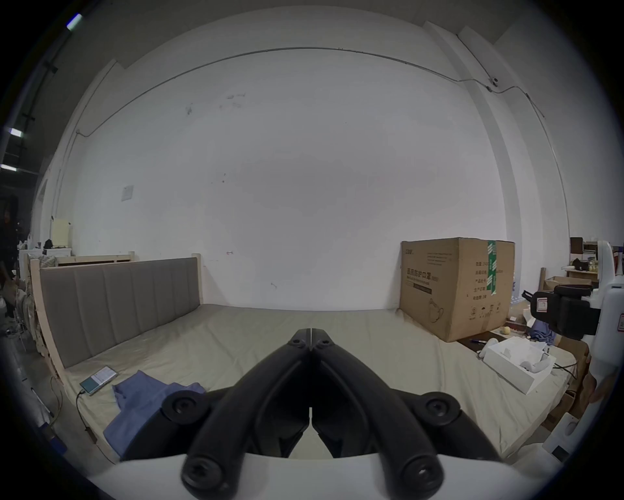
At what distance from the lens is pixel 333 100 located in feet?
4.130

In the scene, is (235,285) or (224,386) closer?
(224,386)

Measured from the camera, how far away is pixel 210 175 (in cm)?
127.0

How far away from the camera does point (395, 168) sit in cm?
126.0

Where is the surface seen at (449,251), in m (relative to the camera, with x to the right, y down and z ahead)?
(0.651, 0.005, 0.720)

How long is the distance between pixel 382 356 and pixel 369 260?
742 mm

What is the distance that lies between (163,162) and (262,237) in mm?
1307

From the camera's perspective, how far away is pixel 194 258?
1.176 meters

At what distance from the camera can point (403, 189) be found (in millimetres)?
1261

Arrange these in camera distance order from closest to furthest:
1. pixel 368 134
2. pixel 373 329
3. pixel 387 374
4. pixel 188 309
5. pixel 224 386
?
1. pixel 224 386
2. pixel 387 374
3. pixel 373 329
4. pixel 188 309
5. pixel 368 134

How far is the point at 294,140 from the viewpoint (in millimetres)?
1267

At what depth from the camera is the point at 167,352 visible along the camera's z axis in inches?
20.43

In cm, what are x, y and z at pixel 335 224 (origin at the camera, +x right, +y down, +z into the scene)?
(16.2, -18.1, 127.3)

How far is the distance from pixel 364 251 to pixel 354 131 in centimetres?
95.5

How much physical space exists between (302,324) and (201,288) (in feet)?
2.841

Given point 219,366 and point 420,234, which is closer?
point 219,366

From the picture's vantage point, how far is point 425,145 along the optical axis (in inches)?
49.11

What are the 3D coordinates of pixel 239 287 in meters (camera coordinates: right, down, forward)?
(-0.538, 0.268, 1.275)

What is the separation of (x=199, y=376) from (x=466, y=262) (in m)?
1.148

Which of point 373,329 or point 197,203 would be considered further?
point 197,203

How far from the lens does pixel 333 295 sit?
1.272 meters

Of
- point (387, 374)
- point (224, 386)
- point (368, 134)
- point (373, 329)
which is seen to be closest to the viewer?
point (224, 386)

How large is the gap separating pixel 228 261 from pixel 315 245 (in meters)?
0.647
